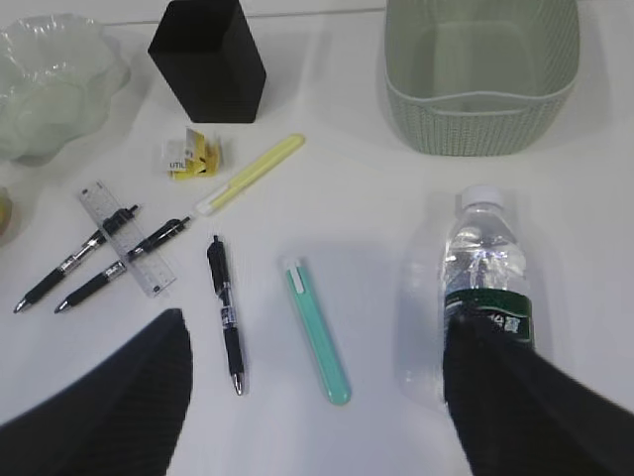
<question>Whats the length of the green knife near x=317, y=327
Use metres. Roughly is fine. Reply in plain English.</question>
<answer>Roughly 0.13 m at its longest.</answer>
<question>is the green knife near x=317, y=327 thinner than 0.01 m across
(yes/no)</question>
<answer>no</answer>
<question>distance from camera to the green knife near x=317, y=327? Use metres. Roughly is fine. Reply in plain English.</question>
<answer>The camera is 0.39 m from the green knife near x=317, y=327.</answer>
